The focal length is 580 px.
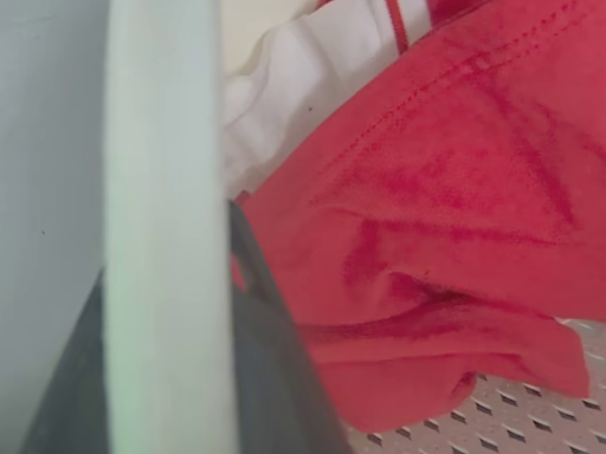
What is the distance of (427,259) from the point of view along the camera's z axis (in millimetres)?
213

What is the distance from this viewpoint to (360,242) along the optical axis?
21.4 cm

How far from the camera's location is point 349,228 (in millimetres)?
208

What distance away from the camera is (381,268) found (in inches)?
8.45
